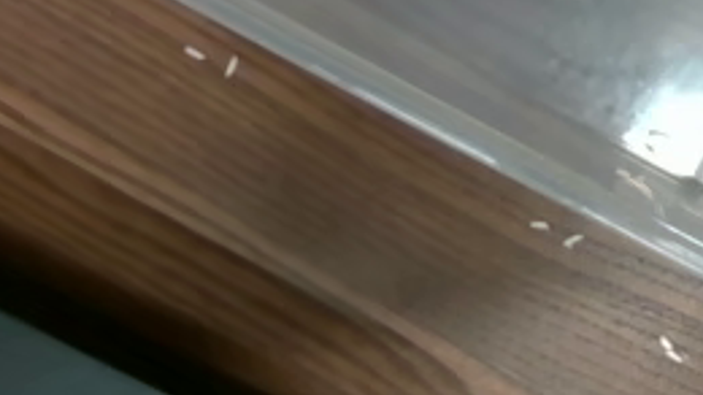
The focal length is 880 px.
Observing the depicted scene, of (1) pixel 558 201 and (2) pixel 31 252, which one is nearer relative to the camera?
(1) pixel 558 201

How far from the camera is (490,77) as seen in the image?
0.271 metres

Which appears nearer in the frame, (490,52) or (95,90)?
(490,52)

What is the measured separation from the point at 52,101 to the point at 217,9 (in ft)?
0.210

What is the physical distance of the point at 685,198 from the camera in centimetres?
26.6

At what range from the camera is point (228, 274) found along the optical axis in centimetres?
29.7

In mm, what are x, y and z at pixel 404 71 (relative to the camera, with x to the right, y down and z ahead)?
(17, -38, 277)

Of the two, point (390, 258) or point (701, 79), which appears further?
point (390, 258)

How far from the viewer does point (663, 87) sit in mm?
263

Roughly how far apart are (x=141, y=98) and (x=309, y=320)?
89mm

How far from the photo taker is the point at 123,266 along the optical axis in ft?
0.993

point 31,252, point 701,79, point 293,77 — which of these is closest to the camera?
point 701,79

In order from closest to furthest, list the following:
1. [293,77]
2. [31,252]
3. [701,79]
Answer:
[701,79] < [293,77] < [31,252]

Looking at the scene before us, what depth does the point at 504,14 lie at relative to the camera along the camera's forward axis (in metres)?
0.268

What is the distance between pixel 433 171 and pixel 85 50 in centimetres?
11.7

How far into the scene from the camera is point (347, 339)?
0.294 metres

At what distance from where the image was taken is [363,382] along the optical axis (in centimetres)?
29.5

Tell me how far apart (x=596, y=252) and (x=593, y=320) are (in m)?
0.023

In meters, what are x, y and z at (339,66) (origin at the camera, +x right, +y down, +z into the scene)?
(-0.003, -0.040, 0.278)

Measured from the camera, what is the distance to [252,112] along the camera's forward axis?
0.945ft

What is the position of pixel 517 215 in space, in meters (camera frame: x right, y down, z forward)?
(0.054, 0.006, 0.278)

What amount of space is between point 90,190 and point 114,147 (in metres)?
0.017

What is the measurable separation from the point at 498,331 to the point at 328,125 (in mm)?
86
